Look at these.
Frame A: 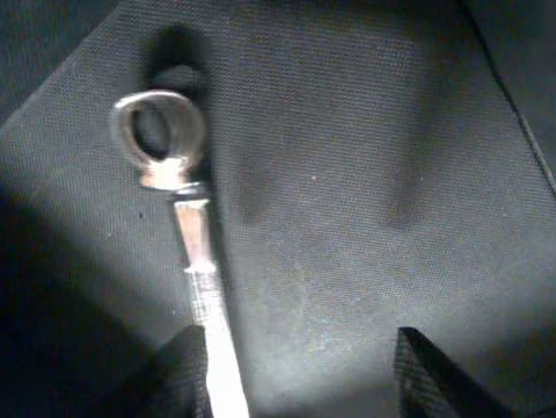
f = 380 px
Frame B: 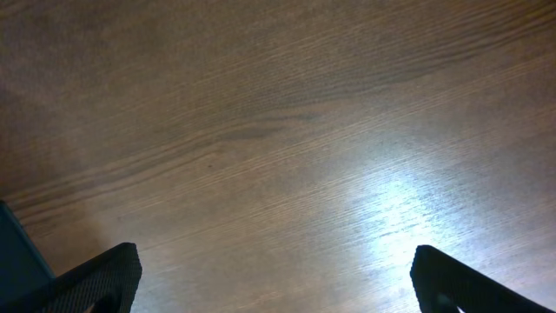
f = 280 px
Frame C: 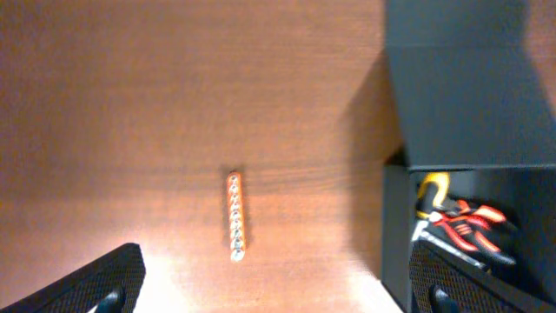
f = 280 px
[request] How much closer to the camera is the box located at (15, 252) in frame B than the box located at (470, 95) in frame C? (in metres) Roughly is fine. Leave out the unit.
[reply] 0.09
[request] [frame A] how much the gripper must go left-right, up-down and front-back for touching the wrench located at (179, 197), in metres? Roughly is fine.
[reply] 0.03 to the left; 0.03 up; 0.03 forward
